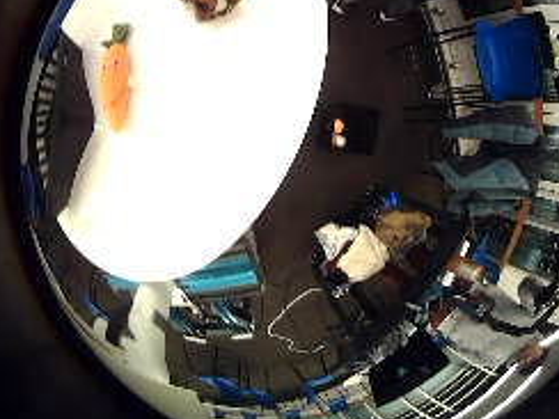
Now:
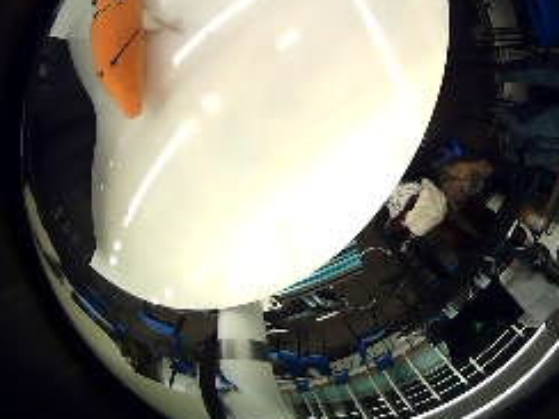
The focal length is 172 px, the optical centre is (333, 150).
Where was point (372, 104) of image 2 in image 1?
[235, 153]
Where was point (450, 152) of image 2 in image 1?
[387, 202]
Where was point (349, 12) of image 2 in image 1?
[226, 95]
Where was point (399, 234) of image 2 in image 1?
[335, 277]
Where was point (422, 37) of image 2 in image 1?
[282, 109]
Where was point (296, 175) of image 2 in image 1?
[186, 189]
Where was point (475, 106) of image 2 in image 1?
[425, 160]
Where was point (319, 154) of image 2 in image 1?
[200, 179]
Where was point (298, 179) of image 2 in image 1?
[187, 192]
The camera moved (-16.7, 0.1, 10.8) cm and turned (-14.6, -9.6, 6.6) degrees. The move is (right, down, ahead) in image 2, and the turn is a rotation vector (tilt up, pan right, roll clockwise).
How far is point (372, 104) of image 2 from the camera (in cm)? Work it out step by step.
In image 1: (235, 153)
Lens distortion: too large to triangulate
Estimated depth ≈ 18.2 cm
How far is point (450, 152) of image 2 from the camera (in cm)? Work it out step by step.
In image 1: (387, 202)
Lens distortion: too large to triangulate
Estimated depth ≈ 92.4 cm
